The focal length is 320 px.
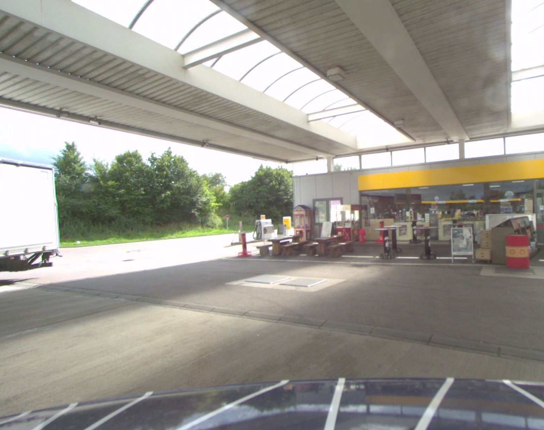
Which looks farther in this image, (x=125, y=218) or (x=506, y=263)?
(x=125, y=218)

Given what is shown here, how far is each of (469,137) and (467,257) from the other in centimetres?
685

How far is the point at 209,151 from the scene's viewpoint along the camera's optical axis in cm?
1620

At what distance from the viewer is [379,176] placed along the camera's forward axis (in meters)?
15.9

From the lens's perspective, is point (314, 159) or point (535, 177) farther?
point (314, 159)

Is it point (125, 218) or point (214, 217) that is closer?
point (125, 218)

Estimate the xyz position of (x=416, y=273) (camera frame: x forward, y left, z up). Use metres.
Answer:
(8.71, -4.22, -1.72)

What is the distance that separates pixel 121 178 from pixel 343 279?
1131 inches

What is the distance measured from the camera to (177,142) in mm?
14721

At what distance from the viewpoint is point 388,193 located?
53.2 feet

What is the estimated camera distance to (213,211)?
3799cm

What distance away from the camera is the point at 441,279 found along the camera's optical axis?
299 inches

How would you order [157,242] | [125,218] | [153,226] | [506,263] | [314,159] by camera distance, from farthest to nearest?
1. [153,226]
2. [125,218]
3. [157,242]
4. [314,159]
5. [506,263]

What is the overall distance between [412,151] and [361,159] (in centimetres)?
285

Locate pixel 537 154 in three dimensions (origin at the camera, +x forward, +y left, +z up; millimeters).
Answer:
(11349, -11012, 2560)

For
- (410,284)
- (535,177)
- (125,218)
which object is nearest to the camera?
(410,284)

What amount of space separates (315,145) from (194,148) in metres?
5.49

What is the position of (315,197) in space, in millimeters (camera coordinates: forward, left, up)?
(18635, -2649, 998)

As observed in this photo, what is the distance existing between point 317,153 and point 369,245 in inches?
214

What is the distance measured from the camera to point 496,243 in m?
8.22

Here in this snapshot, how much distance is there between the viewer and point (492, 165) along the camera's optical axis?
41.0ft

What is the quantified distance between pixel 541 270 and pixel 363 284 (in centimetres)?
509

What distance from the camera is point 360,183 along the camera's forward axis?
16673 mm
